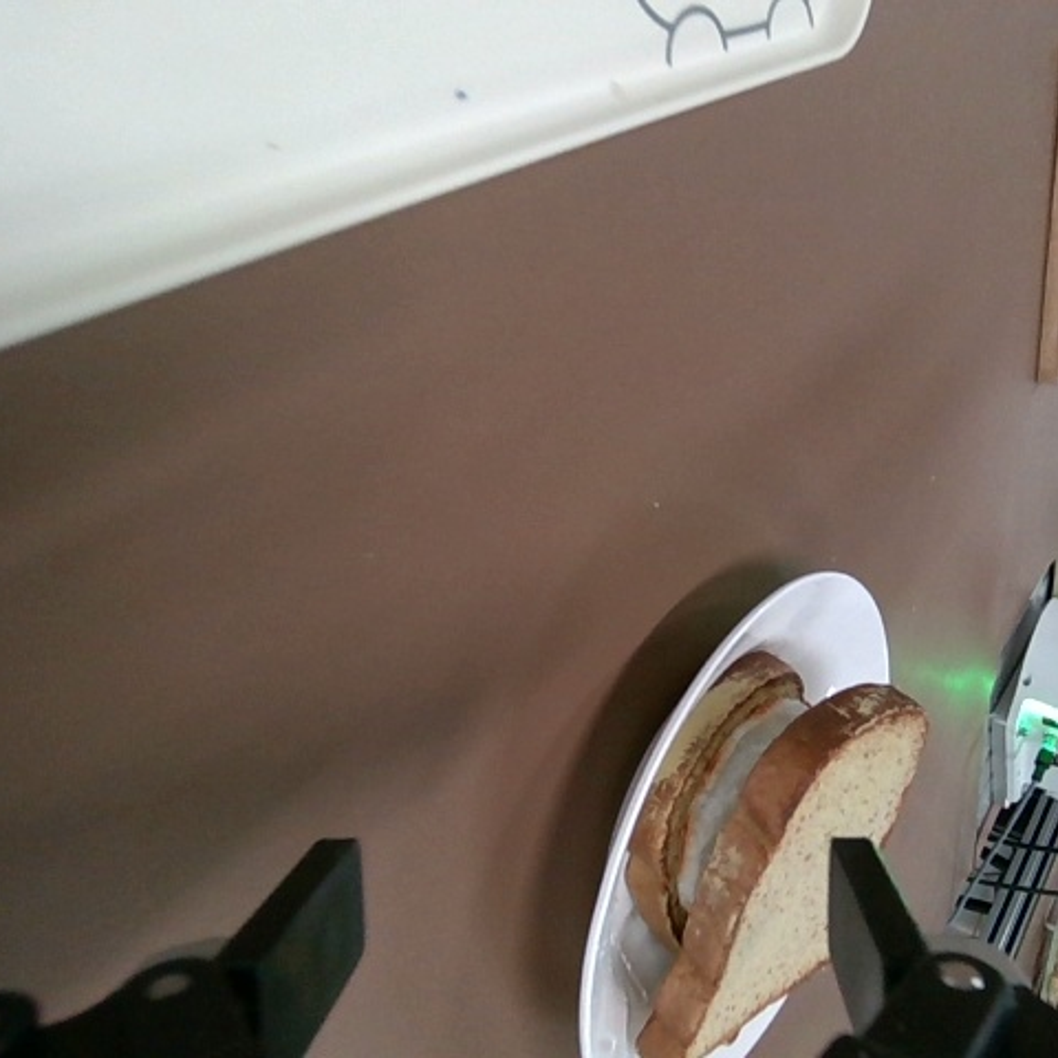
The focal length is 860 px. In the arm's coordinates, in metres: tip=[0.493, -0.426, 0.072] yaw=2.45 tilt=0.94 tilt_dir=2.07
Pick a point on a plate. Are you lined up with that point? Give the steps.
Plate: pixel (821, 640)
Where the gripper would land if it went straight down: (355, 721)
Error right in the picture: about 0.204 m
Error up in the picture: about -0.062 m, ignoring height (the point only appears above the landing spot because of the viewpoint)
Picture right, in the arm's axes = (cos(yaw), sin(yaw)) = (cos(2.45), sin(2.45)) = (-0.770, 0.638)
Picture up, in the arm's axes = (-sin(yaw), cos(yaw)) = (-0.638, -0.770)
Move = error right * picture right + error up * picture up = 0.204 * (-0.770, 0.638) + (-0.062) * (-0.638, -0.770) = (-0.118, 0.178) m
New position = tip + move = (0.493, -0.426) + (-0.118, 0.178) = (0.375, -0.248) m
Length of the move = sqrt((-0.118)^2 + 0.178^2) = 0.214 m
Lined up (within 0.02 m)? 0.214 >= 0.02, so no
